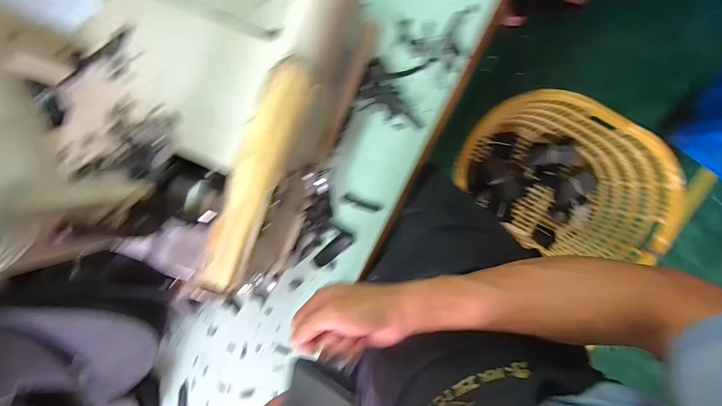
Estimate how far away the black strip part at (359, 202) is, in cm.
45.8
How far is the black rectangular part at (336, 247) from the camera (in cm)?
46.9
